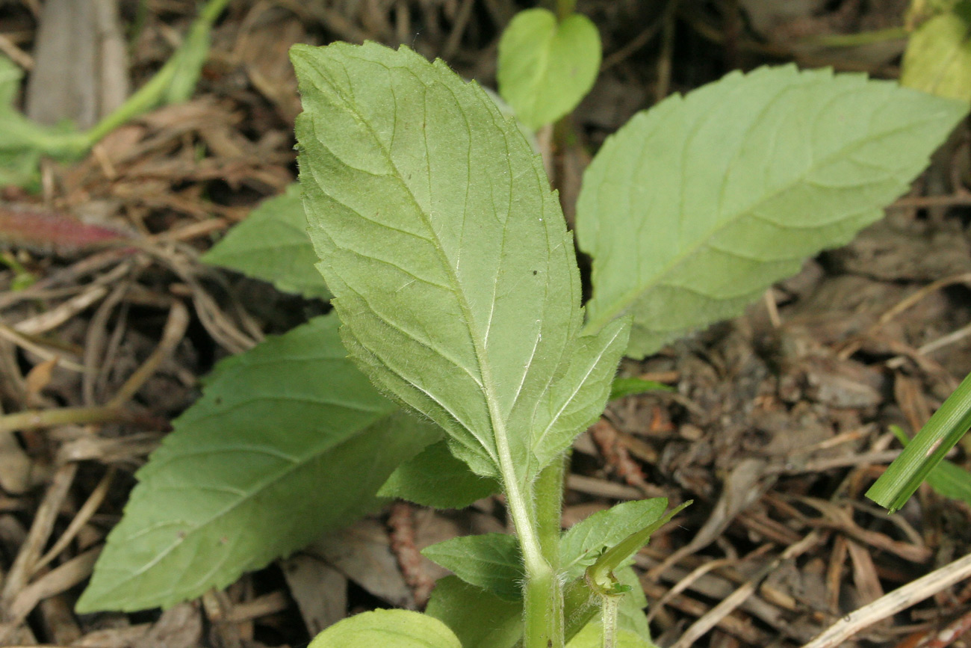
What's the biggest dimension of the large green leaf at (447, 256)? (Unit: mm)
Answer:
Estimated 63 mm.
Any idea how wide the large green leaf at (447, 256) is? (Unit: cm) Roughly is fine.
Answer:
About 3 cm, judging by the image.
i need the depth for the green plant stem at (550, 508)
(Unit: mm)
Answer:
Roughly 146 mm from the viewpoint.
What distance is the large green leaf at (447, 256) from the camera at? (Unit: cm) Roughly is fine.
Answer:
14 cm from the camera.
